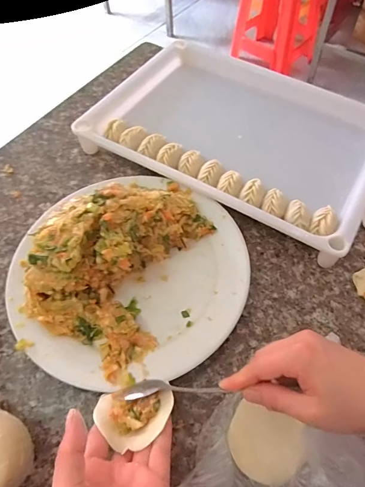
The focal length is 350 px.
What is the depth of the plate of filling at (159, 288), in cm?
35.0
